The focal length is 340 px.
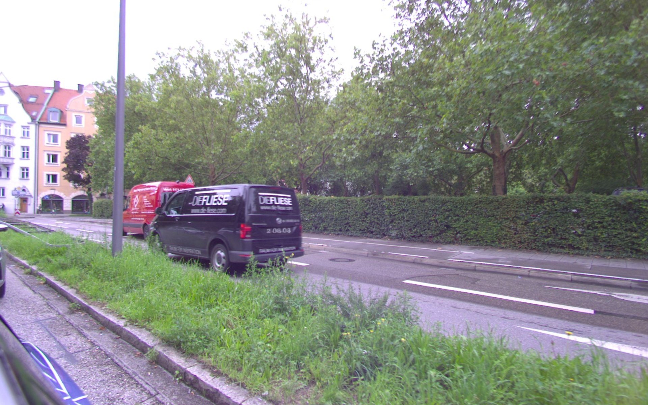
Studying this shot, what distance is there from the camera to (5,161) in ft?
189

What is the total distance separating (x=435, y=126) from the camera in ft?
38.3

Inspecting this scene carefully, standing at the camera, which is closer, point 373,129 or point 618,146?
point 373,129

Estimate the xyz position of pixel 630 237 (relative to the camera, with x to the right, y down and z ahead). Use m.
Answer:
(8.86, 1.01, 9.56)

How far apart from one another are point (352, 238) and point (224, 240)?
8.74 meters

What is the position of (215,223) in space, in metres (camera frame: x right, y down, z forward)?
(-2.24, 0.46, 7.26)

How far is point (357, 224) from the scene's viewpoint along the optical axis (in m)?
15.5

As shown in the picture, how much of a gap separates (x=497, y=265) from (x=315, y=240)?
202 inches

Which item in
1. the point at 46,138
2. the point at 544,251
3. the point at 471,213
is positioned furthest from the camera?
the point at 46,138

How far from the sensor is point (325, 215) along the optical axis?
24.0ft

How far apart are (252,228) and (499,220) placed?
29.9 feet

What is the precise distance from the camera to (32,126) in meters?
59.3

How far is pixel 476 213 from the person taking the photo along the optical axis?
476 inches

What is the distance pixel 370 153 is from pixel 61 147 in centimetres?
6747

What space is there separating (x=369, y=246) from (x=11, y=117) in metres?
73.6

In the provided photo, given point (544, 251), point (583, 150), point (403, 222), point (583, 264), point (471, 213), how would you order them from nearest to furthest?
1. point (583, 264)
2. point (544, 251)
3. point (471, 213)
4. point (403, 222)
5. point (583, 150)

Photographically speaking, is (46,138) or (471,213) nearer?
(471,213)

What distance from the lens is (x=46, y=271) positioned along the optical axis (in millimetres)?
6781

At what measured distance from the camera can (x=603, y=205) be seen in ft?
32.2

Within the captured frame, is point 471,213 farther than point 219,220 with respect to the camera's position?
Yes

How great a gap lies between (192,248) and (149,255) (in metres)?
1.26

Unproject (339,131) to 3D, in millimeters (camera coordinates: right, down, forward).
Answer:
(990, -3380, 16671)

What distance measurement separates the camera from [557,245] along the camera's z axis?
35.2 feet
